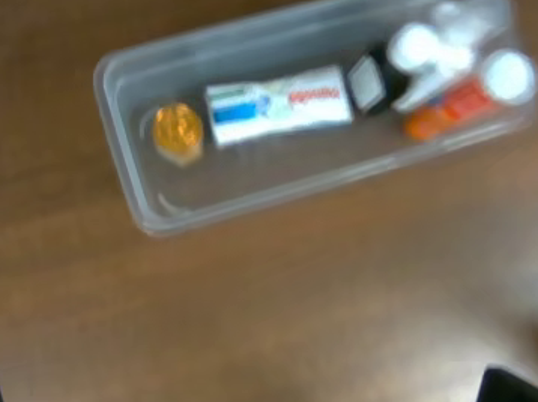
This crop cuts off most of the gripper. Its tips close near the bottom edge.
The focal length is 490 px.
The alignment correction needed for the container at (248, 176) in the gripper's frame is 0.2 centimeters to the right and 8.6 centimeters down.
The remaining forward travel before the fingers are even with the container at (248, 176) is 35.4 centimeters.
